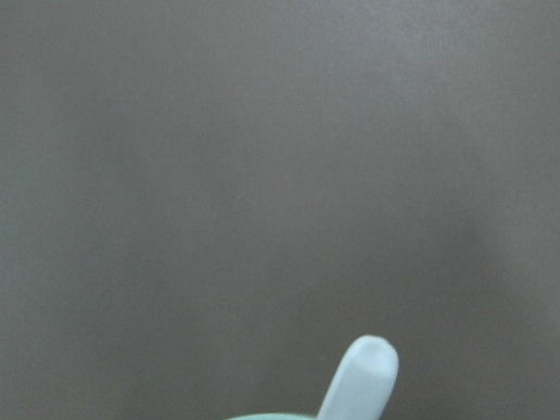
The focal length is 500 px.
### Is the handle at 357,393 nearer than 30 cm to the camera or not?
Yes.

### Distance from camera to the spot at 38,193: does it exceed 70 cm?
No.

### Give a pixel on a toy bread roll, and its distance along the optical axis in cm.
Not in view.

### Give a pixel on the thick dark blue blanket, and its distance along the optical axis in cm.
No thick dark blue blanket in this image.

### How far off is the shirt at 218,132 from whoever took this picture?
No shirt visible.

